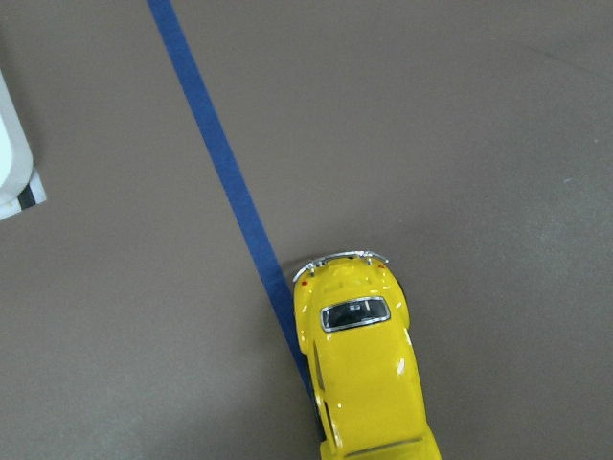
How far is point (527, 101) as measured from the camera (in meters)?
0.210

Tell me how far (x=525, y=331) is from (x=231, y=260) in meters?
0.139

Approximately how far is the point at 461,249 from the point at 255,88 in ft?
0.401

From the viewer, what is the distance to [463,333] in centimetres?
20.2

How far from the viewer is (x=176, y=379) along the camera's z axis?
7.83 inches

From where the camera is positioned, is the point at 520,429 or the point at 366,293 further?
the point at 520,429

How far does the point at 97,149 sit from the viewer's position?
20.6cm

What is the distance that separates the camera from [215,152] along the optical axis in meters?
0.206

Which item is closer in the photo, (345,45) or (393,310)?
(393,310)

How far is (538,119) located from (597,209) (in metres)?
0.050

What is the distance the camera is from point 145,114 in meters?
0.207

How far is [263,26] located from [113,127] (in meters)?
0.086

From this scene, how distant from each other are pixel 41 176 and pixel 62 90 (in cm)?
4.2

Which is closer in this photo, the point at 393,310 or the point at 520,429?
the point at 393,310

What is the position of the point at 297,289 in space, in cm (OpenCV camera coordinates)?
(-0.4, 2.6, 18.3)

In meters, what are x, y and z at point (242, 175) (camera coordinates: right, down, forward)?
(-0.030, -0.024, 0.206)

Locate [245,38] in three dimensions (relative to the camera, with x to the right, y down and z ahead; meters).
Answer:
(-0.029, -0.090, 0.210)

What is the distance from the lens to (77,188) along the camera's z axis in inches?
8.05

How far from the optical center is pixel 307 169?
0.206 metres

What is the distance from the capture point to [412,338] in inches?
7.95

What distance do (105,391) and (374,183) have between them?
154 millimetres
